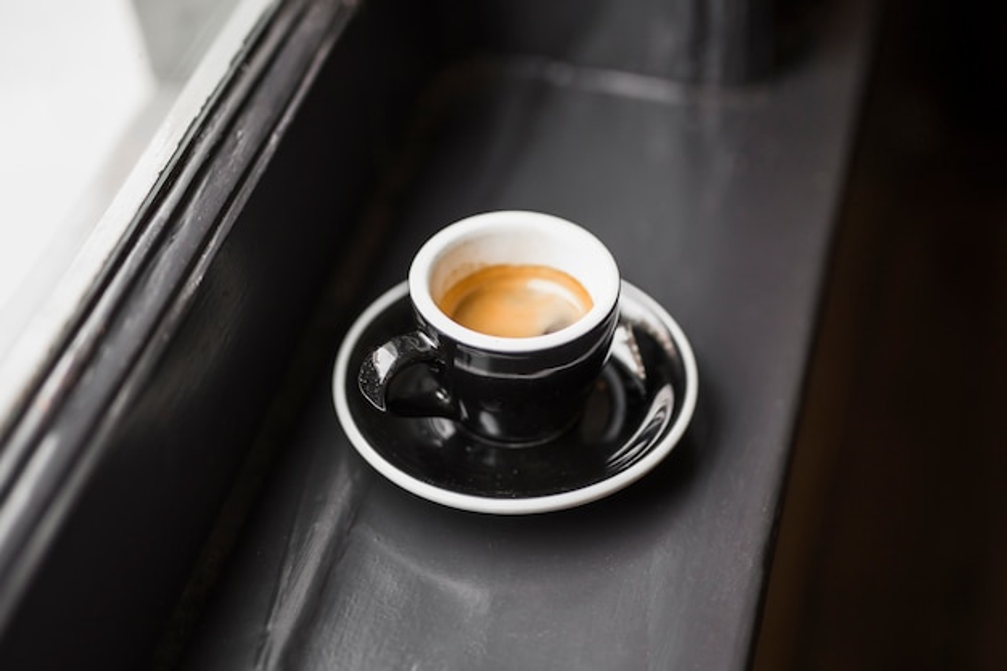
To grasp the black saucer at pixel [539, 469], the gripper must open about 10.8 centimetres.
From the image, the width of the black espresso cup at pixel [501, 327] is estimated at 7.2 centimetres.
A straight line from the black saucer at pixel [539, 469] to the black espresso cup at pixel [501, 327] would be 4.7 centimetres long.
